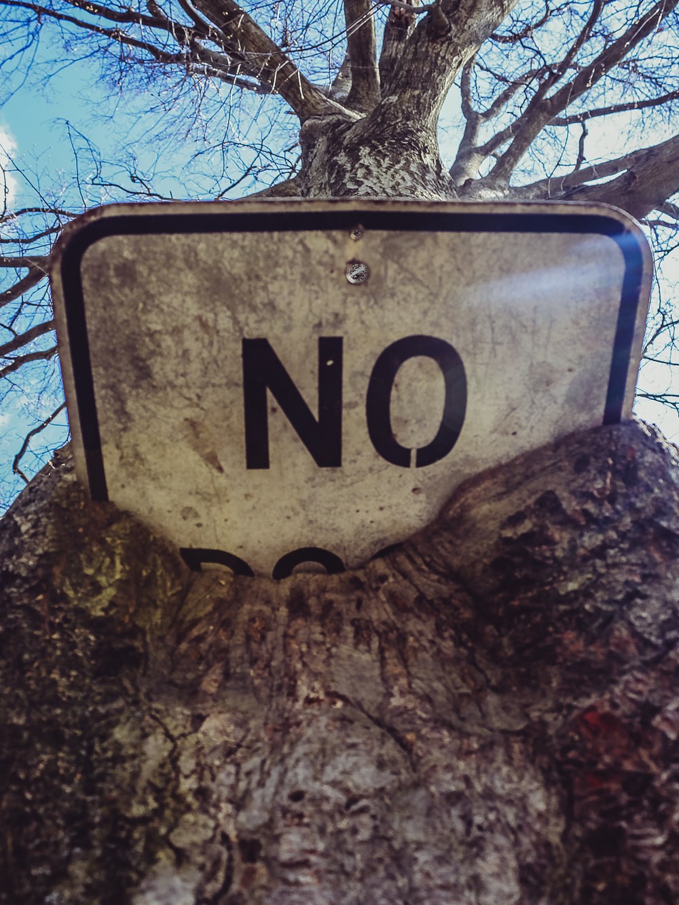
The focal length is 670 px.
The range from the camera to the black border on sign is 33.5 cm.
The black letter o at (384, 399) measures 5.3 cm across.
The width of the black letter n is 5.8 cm.
